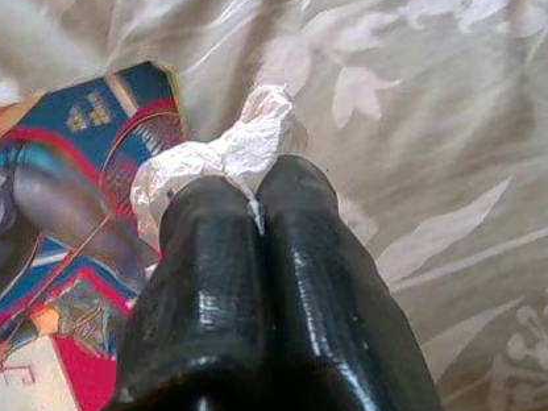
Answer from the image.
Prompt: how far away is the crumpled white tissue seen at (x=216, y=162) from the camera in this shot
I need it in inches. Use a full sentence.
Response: The camera is separated from the crumpled white tissue seen at (x=216, y=162) by 4.2 in.

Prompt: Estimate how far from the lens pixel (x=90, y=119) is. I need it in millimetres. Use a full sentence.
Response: Pixel (x=90, y=119) is at a depth of 229 mm.

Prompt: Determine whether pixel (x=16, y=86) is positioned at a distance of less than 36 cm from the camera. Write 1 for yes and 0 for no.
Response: 1

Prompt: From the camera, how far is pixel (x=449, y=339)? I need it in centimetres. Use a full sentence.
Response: The range from the camera to pixel (x=449, y=339) is 20.5 cm.

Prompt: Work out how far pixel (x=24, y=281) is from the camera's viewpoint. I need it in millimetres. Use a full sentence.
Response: Measured from the camera, pixel (x=24, y=281) is 210 mm away.

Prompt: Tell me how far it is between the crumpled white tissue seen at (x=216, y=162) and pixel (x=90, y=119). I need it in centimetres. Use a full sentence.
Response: The actual distance between the crumpled white tissue seen at (x=216, y=162) and pixel (x=90, y=119) is close to 14.4 cm.

